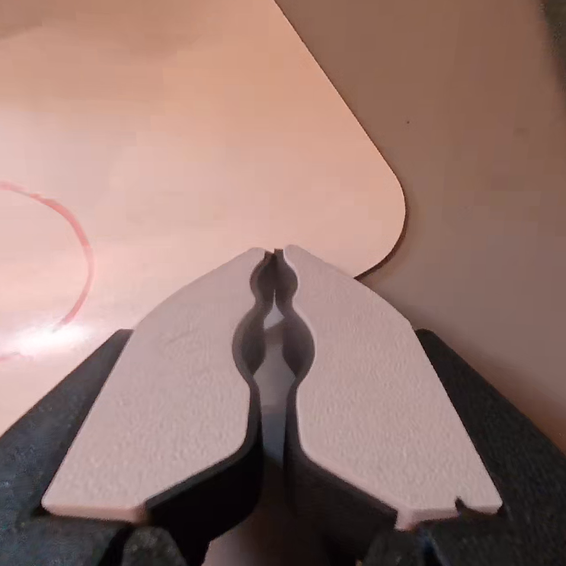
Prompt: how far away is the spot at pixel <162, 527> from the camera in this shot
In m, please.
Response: about 0.064 m

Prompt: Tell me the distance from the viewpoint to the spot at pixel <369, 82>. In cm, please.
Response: about 15.9 cm

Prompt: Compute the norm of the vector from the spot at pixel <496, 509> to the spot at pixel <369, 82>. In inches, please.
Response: about 5.3 in

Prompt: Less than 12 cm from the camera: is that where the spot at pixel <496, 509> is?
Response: yes

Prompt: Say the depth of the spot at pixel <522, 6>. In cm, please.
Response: about 16.0 cm

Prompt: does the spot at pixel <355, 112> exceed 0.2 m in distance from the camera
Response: no

